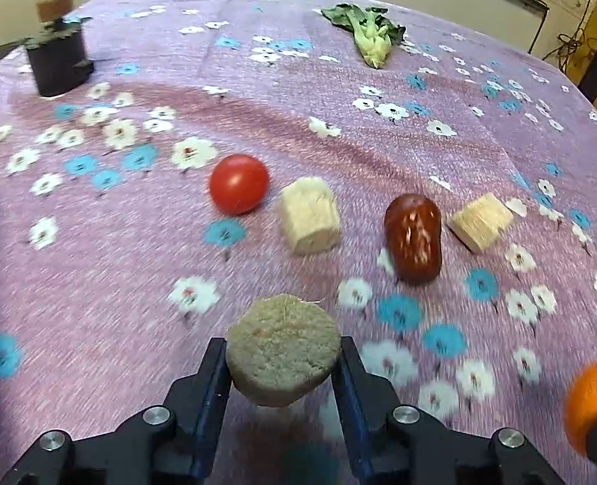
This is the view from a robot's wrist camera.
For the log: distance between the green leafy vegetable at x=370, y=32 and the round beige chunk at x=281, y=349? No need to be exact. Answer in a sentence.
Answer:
The distance is about 36 cm.
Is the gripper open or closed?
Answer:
The gripper is closed around something it is holding.
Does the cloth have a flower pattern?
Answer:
Yes, the cloth has a flower pattern.
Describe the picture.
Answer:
A black gripper holds a round beige chunk above a purple flowered cloth with a red tomato, a dark red date-like item, pale chunks and a leafy green vegetable on it.
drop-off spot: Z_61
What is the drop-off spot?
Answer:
Z_61
